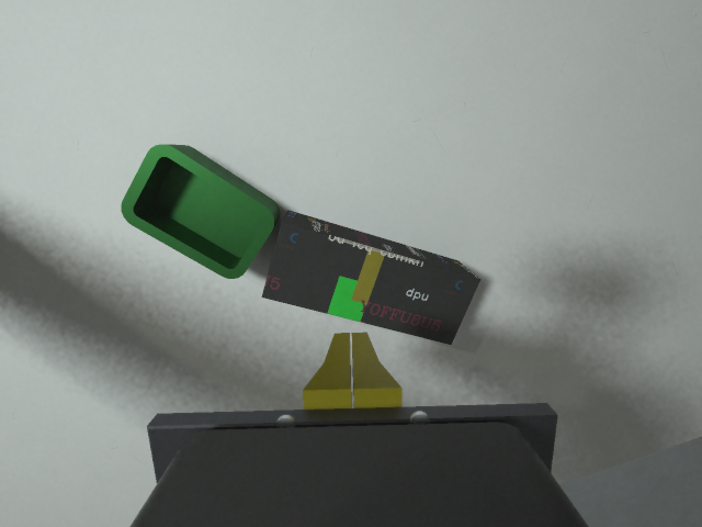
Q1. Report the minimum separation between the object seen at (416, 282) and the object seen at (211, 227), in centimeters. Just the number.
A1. 0.4

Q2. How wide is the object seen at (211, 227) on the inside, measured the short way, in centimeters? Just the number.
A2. 4.3

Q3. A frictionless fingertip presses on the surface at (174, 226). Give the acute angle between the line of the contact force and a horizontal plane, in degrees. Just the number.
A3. 2

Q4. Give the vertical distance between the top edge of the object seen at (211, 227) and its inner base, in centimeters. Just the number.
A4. 2.7

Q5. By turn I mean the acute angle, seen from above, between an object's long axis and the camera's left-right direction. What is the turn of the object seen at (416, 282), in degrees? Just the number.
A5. 18

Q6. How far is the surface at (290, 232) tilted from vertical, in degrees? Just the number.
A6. 90

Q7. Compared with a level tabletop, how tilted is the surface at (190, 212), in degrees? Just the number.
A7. 0

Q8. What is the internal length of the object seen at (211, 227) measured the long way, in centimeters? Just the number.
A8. 7.1

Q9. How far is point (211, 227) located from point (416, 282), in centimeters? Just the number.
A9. 15.1

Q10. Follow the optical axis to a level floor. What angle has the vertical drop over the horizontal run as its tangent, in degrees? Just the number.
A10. 71

